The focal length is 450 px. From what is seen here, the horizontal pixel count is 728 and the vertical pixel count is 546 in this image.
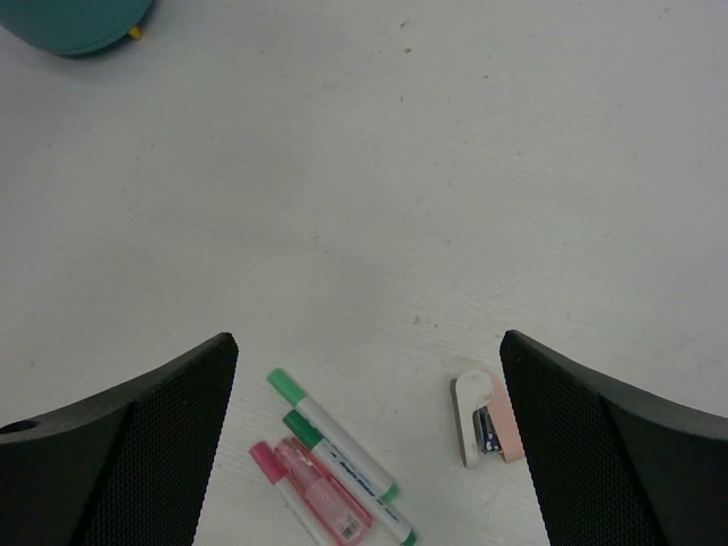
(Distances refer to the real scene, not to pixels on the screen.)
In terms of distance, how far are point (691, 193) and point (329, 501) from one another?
354 mm

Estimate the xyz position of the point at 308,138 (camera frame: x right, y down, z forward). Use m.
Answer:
(-0.054, -0.119, 0.374)

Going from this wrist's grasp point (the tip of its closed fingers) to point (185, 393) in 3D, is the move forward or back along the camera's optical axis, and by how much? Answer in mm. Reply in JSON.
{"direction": "back", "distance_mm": 38}

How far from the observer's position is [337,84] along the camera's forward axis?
38.3 centimetres

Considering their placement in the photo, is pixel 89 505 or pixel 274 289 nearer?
pixel 89 505

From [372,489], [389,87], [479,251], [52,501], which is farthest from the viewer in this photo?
[389,87]

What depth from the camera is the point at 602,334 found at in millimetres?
325

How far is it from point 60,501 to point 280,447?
0.267 meters

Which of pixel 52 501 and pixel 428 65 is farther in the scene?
pixel 428 65

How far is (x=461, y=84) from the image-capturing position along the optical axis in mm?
375

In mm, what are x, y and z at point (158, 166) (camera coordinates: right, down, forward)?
(-183, -97, 378)

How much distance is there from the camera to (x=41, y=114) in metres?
0.398

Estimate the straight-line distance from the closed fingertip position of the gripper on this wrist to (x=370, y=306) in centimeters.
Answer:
19.2

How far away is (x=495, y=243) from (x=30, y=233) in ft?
1.265

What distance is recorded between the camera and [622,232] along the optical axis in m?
0.339

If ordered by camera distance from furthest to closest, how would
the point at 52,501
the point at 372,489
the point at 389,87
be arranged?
the point at 389,87
the point at 372,489
the point at 52,501

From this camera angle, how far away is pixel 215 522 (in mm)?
316

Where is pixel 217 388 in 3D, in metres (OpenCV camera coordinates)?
(-0.046, 0.032, 0.133)

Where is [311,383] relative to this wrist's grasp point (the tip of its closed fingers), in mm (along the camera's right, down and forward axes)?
(-45, 59, 183)

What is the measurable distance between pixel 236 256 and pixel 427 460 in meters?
0.212

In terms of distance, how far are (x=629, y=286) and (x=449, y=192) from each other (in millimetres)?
152

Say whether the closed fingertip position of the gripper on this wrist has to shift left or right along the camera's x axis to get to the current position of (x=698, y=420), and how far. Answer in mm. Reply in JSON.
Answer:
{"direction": "right", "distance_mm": 59}

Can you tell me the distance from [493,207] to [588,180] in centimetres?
7.9

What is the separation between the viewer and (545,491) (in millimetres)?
115

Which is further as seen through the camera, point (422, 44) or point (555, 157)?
point (422, 44)

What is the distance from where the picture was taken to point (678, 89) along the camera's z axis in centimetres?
36.1

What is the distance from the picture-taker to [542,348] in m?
0.125
